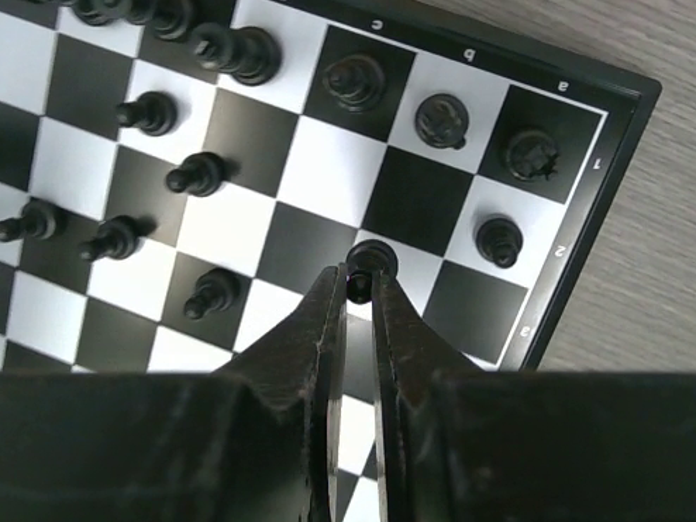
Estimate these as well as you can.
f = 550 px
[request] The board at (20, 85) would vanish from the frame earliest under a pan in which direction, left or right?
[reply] Right
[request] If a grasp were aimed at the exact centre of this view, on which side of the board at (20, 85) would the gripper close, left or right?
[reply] Right
